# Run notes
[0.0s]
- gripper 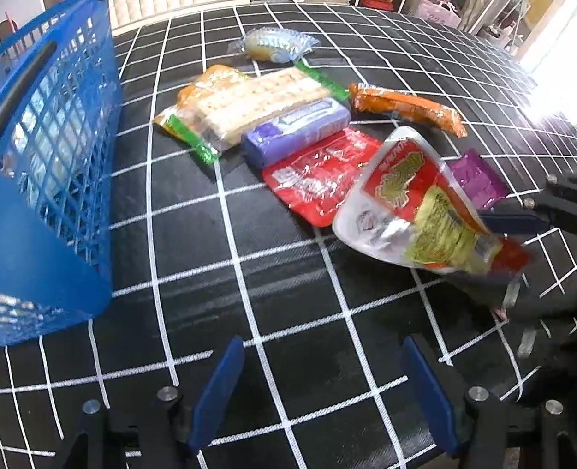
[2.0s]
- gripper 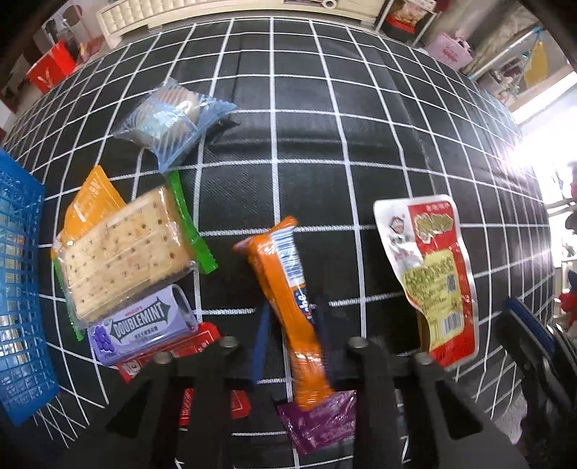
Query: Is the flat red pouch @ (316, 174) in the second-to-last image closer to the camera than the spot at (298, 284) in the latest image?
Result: No
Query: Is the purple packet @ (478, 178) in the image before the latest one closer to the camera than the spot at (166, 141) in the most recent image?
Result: No
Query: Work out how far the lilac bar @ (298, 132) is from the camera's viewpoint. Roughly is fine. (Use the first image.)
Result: 0.18 meters
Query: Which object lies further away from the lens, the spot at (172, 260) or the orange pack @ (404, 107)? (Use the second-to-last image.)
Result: The orange pack @ (404, 107)
